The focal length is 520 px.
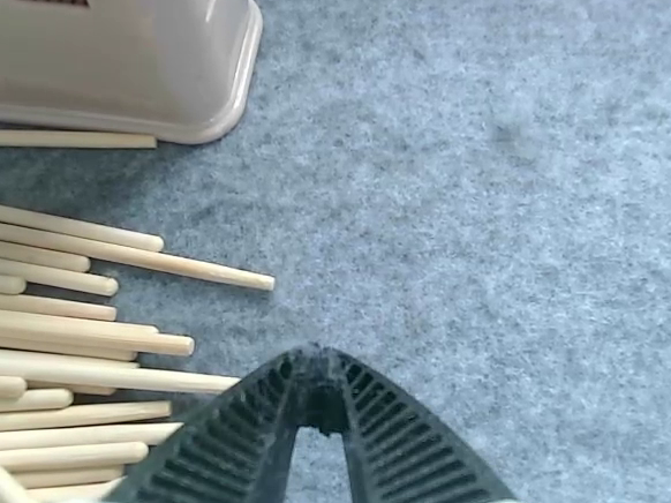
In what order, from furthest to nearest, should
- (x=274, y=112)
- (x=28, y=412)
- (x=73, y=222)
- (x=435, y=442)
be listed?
(x=274, y=112), (x=73, y=222), (x=28, y=412), (x=435, y=442)

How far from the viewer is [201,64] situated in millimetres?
164

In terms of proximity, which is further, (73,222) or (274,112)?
(274,112)

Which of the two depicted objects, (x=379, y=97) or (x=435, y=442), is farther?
(x=379, y=97)

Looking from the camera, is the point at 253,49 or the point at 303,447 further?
the point at 253,49

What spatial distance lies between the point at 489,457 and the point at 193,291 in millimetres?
103

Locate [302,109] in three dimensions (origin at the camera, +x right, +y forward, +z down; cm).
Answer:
(-1.2, 19.5, -5.3)

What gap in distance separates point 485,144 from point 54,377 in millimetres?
160

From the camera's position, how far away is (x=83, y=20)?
0.14m

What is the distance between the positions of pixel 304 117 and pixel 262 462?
0.14 m

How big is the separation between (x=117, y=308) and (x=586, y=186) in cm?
16.3

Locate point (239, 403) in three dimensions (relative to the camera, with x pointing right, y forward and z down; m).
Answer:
(-0.019, 0.104, 0.030)

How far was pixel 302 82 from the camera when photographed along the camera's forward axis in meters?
0.20

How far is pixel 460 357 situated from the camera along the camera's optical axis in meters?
0.16

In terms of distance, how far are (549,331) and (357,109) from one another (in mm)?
104

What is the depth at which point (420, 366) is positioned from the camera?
0.16 meters

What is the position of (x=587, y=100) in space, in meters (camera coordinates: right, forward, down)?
(0.096, 0.197, -0.058)

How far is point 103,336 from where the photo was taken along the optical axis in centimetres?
15.6

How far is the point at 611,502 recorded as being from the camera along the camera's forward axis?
0.14 m

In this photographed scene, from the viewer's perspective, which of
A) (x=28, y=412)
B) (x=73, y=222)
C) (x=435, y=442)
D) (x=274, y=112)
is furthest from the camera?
(x=274, y=112)

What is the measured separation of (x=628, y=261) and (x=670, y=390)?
43 millimetres

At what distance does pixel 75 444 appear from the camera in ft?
0.48

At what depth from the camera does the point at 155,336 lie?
156 mm
